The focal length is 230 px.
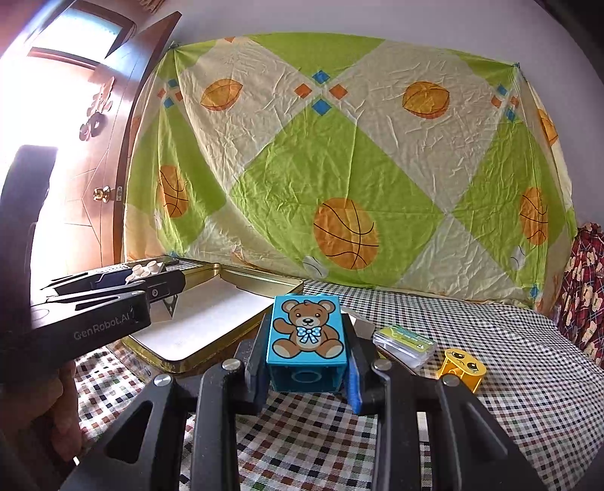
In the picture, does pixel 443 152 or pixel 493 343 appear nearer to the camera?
pixel 493 343

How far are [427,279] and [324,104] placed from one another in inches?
19.10

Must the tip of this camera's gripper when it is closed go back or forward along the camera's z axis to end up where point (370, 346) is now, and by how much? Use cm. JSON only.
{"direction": "back", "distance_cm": 4.4}

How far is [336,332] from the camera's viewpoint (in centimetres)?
9.1

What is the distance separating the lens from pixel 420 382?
6.7 centimetres

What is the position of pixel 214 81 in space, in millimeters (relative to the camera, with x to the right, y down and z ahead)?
(-271, -538, 507)

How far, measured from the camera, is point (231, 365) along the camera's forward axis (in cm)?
7.3

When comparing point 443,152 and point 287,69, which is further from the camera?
point 287,69

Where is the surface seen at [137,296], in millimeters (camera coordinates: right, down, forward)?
(-84, 18, 93)

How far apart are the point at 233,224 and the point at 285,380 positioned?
21.72 inches

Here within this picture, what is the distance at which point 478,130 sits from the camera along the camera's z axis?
398 millimetres

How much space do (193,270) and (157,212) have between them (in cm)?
38.7

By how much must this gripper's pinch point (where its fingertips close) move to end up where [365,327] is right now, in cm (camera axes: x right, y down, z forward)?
(8.1, 5.3, 16.6)

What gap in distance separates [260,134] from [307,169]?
15.9 cm

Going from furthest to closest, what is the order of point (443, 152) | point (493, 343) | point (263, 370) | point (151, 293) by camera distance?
point (443, 152) > point (493, 343) > point (151, 293) > point (263, 370)

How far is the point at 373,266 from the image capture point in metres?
0.51

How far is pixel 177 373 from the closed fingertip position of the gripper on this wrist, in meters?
0.10

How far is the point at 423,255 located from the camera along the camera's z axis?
48.2 cm

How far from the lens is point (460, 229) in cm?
45.2

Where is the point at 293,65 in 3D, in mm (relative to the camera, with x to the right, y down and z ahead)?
(-30, -528, 463)

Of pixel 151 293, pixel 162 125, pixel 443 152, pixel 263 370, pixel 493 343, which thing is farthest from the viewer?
pixel 162 125

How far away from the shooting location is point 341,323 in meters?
0.10

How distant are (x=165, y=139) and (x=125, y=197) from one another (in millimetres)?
241

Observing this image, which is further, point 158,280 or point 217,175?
point 217,175

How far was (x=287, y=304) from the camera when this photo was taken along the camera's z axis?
104 millimetres

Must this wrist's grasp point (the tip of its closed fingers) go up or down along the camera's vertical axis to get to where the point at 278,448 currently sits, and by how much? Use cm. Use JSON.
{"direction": "down", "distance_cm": 9.9}

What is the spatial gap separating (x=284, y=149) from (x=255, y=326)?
0.43m
